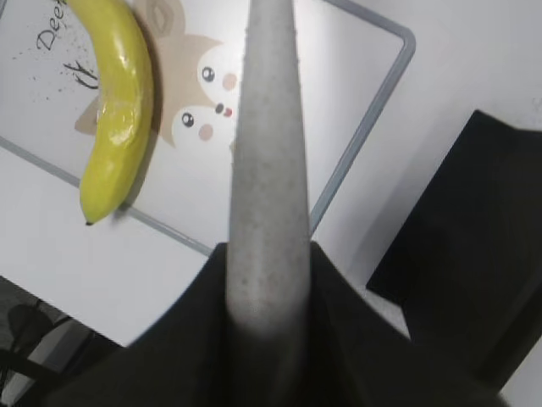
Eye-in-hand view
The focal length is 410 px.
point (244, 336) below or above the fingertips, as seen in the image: Below.
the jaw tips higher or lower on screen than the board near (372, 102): Lower.
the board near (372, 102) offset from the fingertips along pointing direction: 7.6 inches.
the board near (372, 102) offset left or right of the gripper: Right by 3.1 inches.
